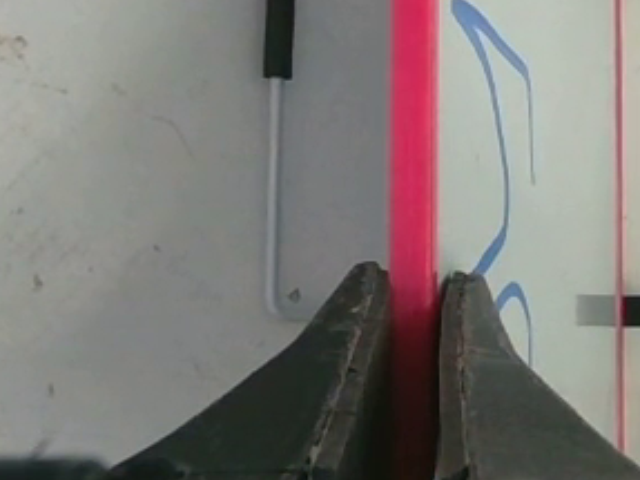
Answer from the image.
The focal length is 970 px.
### Range to the spot at pixel column 589, row 262? Tell me briefly.
Close to 39.8 centimeters.

### distance camera the spot at pixel column 282, row 92
Tell me briefly.
Roughly 34.6 centimeters from the viewpoint.

### Range to the spot at pixel column 248, row 52? Tell me briefly.
I'd say 34.1 centimeters.

### Tell me how far it is between the spot at pixel column 505, row 286 and the spot at pixel column 589, row 262. Tell me briefly.
Straight line: 4.9 centimeters.

### Depth check: is the spot at pixel column 143, row 59 in front of the spot at pixel column 485, row 50 from the camera's point of view?
yes

### In this picture, how far from the camera is the spot at pixel column 159, row 34? Tell me briefly.
Looks like 32.8 centimeters.

### Distance between the spot at pixel column 282, row 92 and the spot at pixel column 143, row 59 please
Tell me briefly.
About 4.9 centimeters, straight-line.

### Along the viewing direction, how far away is the spot at pixel column 505, row 286? Tell me briefly.
I'd estimate 37.3 centimeters.

